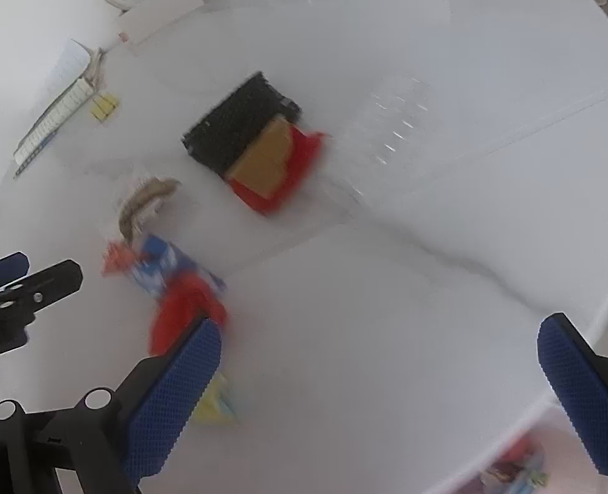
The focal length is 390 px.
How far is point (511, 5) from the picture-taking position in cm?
38.6

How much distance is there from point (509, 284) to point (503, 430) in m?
0.108

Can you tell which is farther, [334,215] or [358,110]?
[358,110]

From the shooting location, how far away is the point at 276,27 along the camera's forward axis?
0.539m

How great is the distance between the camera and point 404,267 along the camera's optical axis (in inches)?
11.51

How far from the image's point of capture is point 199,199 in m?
0.414

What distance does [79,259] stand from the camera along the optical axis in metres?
0.459

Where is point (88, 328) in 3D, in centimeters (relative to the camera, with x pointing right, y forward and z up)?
(-25.6, 39.7, -9.9)

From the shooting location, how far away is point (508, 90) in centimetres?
32.9

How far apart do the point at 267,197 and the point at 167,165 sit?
19.8cm

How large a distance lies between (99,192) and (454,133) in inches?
18.86

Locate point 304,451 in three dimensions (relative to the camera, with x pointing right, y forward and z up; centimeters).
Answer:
(-0.5, 25.9, -15.1)

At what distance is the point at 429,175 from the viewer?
320 mm

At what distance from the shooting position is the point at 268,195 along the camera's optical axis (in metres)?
0.337

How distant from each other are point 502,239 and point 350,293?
0.415ft

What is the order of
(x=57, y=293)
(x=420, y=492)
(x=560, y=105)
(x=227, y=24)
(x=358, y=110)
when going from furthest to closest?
(x=227, y=24) > (x=358, y=110) > (x=560, y=105) > (x=420, y=492) > (x=57, y=293)

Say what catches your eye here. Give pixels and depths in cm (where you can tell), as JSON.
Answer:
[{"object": "red wrapper", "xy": [178, 304], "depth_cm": 29.0}, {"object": "clear plastic bottle", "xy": [392, 123]}]

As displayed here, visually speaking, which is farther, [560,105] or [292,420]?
[560,105]
